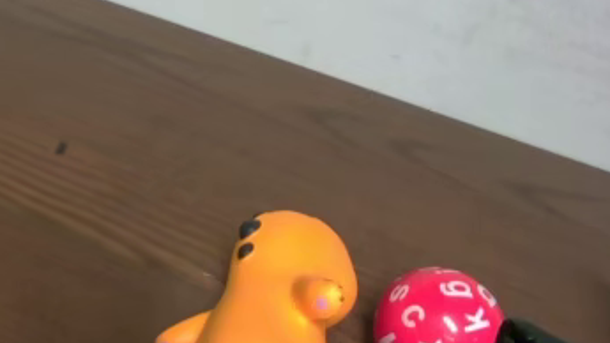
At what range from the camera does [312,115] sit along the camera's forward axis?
21.18 inches

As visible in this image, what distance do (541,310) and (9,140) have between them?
381mm

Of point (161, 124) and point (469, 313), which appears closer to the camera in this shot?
point (469, 313)

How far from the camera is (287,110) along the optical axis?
53.3 cm

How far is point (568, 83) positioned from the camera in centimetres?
59.3

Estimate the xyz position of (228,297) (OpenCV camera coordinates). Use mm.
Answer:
(-35, 57, 259)

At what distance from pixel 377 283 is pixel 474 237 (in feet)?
0.380

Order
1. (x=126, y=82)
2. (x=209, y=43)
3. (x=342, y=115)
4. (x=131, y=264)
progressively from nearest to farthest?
(x=131, y=264) → (x=126, y=82) → (x=342, y=115) → (x=209, y=43)

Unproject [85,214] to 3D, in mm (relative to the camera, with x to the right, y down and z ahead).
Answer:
(-137, 27, 343)

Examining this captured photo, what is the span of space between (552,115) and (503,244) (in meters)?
0.206

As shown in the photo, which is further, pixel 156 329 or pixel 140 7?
pixel 140 7

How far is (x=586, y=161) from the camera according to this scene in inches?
24.94

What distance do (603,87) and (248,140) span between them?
0.350 meters

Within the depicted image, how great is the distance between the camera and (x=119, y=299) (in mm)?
302

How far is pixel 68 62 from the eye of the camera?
0.481 meters

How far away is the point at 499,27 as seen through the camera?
57.3cm

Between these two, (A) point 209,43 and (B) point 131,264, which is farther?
(A) point 209,43

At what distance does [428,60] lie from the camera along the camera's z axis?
0.600 metres

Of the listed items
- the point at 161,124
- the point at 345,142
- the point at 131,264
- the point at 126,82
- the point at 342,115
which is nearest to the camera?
the point at 131,264

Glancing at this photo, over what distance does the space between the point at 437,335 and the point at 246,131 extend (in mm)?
245

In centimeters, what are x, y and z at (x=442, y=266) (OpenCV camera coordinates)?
(9.2, 6.5, 42.1)

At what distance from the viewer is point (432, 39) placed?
0.587 m

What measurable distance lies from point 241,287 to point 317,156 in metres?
0.236
